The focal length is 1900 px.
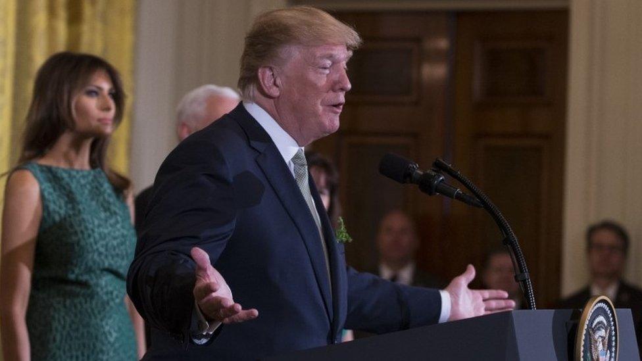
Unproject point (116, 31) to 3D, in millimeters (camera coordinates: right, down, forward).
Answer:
(-1083, -788, 10095)

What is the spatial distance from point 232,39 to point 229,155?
24.7ft

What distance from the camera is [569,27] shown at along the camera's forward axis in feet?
36.6

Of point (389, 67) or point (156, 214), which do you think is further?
point (389, 67)

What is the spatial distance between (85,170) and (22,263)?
2.04ft

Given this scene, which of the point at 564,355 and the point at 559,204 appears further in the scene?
the point at 559,204

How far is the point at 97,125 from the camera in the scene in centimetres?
624

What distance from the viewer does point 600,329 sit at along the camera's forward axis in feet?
11.9

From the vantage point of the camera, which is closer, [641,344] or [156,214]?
[156,214]

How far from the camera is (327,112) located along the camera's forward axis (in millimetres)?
4205

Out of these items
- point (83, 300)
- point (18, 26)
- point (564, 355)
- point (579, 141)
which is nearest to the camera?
point (564, 355)

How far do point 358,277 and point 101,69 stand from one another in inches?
76.9

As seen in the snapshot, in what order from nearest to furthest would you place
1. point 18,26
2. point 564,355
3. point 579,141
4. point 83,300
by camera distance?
point 564,355 < point 83,300 < point 18,26 < point 579,141

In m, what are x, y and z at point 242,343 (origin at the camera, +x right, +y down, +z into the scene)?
(-0.15, 0.32, 3.72)

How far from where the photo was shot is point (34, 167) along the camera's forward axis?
237 inches

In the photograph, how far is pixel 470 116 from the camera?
39.4 feet

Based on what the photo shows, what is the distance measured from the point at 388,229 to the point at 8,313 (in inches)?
226

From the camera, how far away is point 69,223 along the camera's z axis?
236 inches

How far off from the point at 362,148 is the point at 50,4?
3.59 metres

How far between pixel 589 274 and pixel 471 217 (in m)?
1.12

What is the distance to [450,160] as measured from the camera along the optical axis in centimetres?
1210

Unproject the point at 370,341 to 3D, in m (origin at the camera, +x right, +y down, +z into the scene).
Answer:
(0.09, 0.28, 3.34)

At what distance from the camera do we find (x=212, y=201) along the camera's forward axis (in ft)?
11.9
